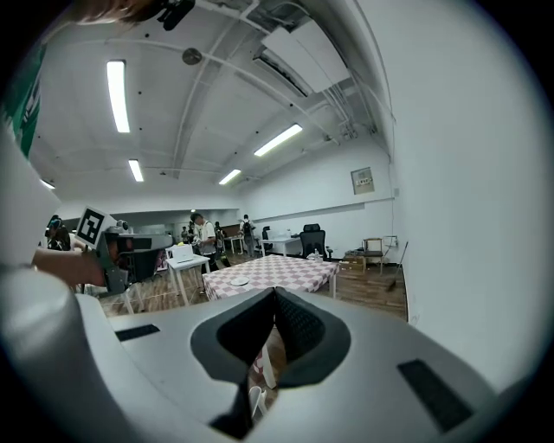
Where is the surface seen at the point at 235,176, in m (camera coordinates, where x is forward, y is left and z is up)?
(4.717, 1.559, 1.885)

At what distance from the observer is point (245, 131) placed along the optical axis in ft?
8.472

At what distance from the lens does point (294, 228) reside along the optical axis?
405.4cm

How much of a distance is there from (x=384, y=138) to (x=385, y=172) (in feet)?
2.362

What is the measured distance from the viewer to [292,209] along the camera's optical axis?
397.9cm

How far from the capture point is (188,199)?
163.75 inches

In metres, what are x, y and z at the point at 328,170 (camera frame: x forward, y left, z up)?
(3.060, -1.328, 1.385)

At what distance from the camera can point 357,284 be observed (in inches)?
76.17

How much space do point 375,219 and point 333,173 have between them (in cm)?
146.8

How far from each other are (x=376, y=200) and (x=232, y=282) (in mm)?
3038

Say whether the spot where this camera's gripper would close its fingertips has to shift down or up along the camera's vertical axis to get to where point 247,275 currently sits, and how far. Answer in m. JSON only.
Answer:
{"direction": "down", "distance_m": 0.425}

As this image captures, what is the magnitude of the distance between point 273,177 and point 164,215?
4.782 m

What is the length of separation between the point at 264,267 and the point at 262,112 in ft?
9.131

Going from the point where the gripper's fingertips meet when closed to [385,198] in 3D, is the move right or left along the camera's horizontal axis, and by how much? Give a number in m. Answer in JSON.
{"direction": "right", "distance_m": 2.281}

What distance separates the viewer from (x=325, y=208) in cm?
329.0

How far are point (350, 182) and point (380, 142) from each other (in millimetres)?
1143

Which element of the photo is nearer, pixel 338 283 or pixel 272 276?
pixel 272 276

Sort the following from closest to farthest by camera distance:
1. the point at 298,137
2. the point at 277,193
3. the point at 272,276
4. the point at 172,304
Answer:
the point at 272,276, the point at 172,304, the point at 298,137, the point at 277,193

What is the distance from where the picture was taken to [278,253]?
183.16 inches

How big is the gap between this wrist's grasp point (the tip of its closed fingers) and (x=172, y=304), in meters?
2.744

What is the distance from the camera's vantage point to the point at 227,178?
3.845 metres

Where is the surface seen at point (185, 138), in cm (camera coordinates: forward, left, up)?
(239.8, 215.9, 205.4)

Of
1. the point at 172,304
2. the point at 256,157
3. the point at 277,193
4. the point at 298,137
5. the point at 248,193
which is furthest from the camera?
the point at 248,193

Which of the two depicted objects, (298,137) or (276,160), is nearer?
(298,137)

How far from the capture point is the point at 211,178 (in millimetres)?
4762

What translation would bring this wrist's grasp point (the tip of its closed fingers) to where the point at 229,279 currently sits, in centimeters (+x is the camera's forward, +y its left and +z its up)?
(100.5, 42.1, -44.3)

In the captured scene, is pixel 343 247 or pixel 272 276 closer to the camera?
pixel 272 276
